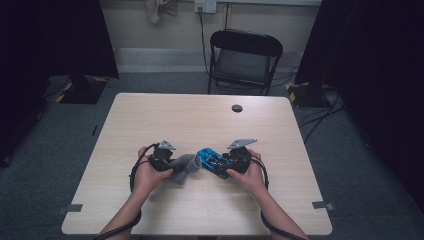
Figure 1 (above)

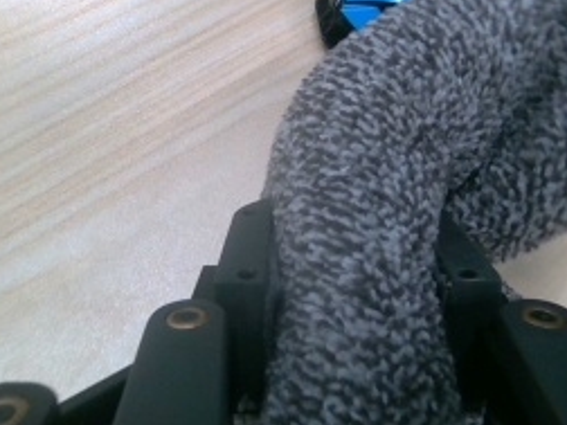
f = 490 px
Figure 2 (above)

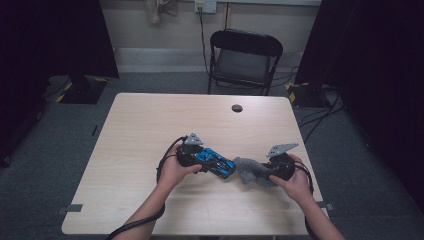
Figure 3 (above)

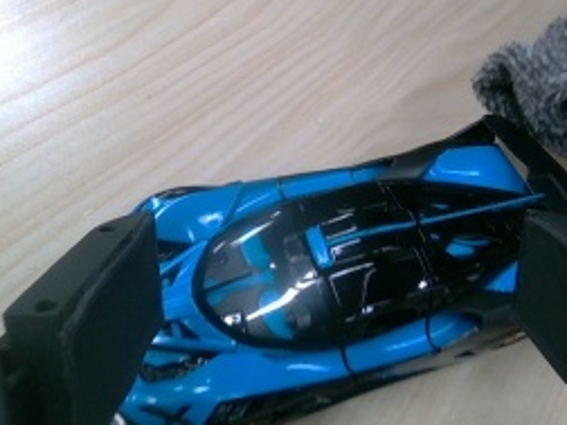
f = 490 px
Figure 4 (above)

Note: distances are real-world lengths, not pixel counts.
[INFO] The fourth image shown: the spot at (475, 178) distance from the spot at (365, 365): 7.2 cm
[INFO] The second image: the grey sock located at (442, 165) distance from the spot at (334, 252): 2.7 cm
